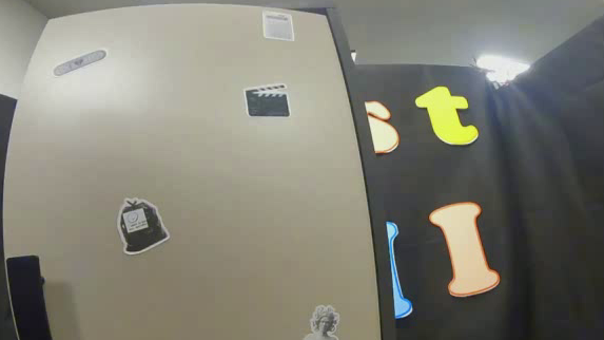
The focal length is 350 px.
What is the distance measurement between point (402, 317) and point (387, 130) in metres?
0.647

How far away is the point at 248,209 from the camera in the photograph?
27.8 centimetres

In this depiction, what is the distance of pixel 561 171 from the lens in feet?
2.531

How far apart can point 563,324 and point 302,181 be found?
872 millimetres

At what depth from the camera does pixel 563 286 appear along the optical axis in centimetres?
66.0

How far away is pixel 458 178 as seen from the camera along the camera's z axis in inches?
37.64

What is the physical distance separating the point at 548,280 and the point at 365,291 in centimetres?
77.4

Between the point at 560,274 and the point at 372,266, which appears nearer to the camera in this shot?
the point at 372,266

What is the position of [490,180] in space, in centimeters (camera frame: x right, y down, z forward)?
(58.9, -0.3, 94.4)

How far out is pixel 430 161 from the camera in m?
0.995

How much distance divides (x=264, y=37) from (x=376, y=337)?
0.390 m

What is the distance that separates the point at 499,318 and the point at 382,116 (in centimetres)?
78.7

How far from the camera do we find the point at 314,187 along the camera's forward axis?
319 millimetres

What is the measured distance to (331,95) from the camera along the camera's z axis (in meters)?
0.373

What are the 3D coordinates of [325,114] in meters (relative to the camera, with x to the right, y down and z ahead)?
(0.025, -0.069, 0.358)

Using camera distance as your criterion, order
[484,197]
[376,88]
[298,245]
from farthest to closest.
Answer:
1. [376,88]
2. [484,197]
3. [298,245]

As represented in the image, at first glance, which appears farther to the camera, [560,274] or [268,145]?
[560,274]

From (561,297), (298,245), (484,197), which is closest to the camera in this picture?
(298,245)

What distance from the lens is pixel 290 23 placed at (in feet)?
1.290

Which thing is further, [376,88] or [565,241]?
[376,88]

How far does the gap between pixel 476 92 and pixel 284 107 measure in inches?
43.05

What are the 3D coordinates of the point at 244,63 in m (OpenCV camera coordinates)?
(-0.057, -0.129, 0.333)

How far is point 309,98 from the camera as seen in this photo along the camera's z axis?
35.6cm
